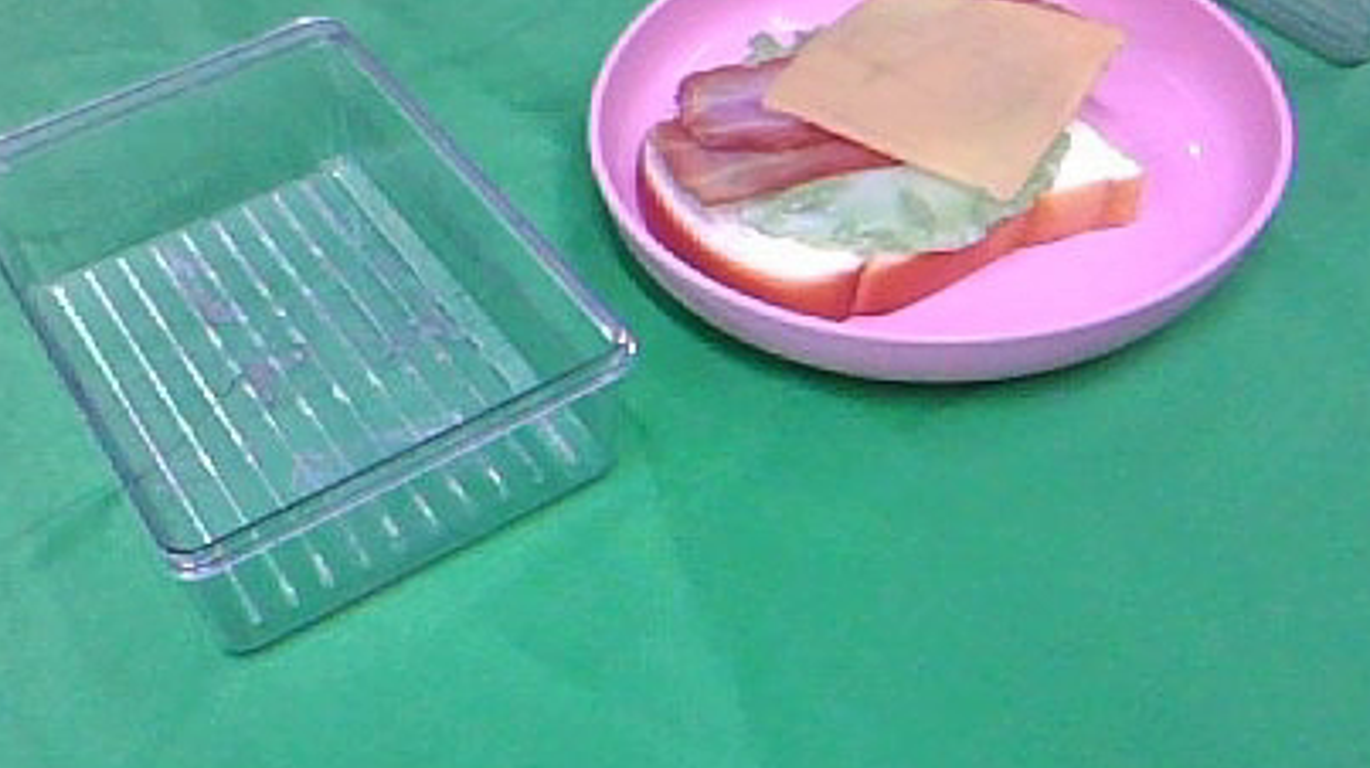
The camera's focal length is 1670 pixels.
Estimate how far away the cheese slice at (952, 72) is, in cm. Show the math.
Actual size: about 8.3 cm
Opposite edges: (831, 27), (1072, 118)
Apparent size = sqrt((1072 - 831)^2 + (118 - 27)^2) = 258 px
Depth = focal length * actual size / apparent size = 1670 * 8.3 / 258 = 53.7 cm
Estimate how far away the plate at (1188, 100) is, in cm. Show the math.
Actual size: about 20.8 cm
Opposite edges: (589, 146), (1293, 146)
Apparent size = 1293 - 589 = 704 px
Depth = focal length * actual size / apparent size = 1670 * 20.8 / 704 = 49.3 cm
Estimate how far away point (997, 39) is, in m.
0.53
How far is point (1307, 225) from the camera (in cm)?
51.4
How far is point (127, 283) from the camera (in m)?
0.54
